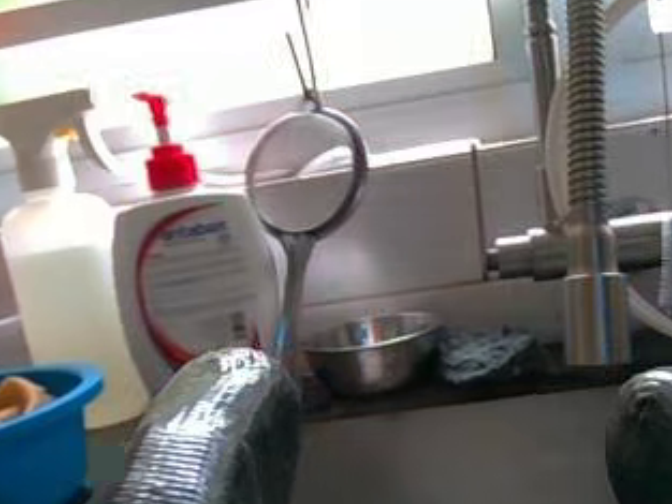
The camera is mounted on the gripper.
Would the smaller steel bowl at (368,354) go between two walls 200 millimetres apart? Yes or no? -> yes
